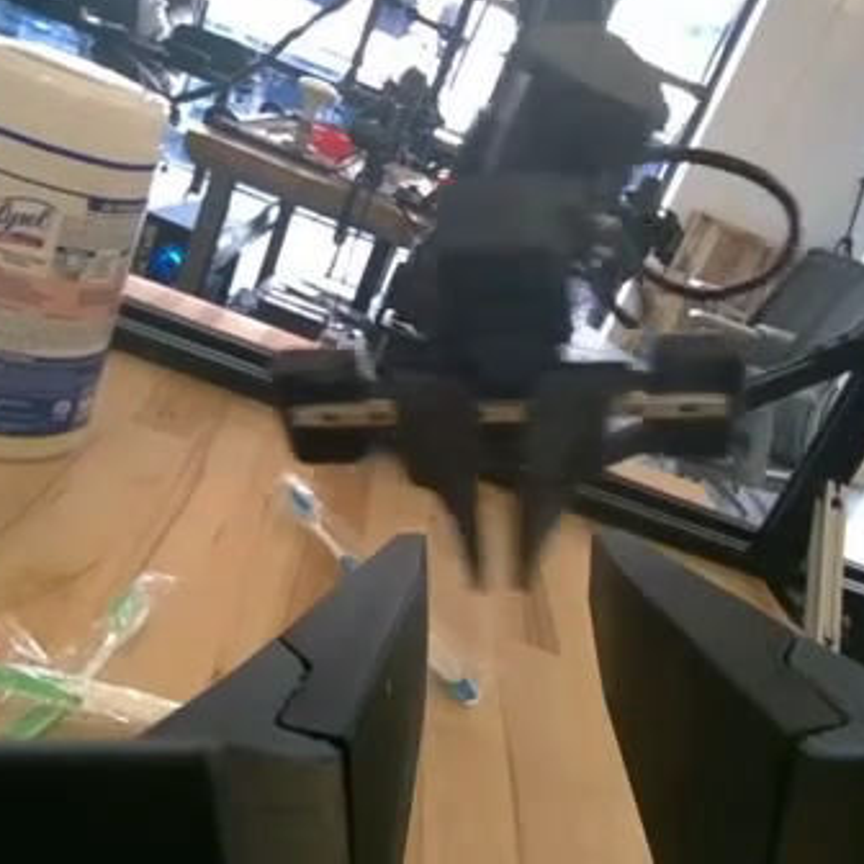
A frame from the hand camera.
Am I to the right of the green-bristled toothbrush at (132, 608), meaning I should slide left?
yes
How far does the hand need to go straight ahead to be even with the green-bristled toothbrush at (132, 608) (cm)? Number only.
24.5
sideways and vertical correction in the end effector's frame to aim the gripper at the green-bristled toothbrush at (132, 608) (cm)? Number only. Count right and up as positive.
(-16.0, -17.0)
